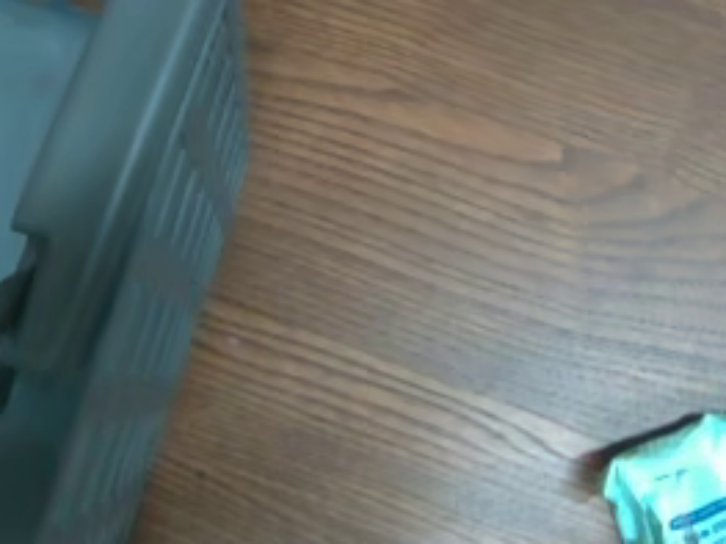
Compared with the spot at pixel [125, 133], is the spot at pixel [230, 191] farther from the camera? Yes
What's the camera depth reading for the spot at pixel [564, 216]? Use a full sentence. The z-distance from the camera to the spot at pixel [564, 216] is 16.1 inches.
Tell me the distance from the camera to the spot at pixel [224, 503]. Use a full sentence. The depth of the spot at pixel [224, 503] is 15.5 inches.
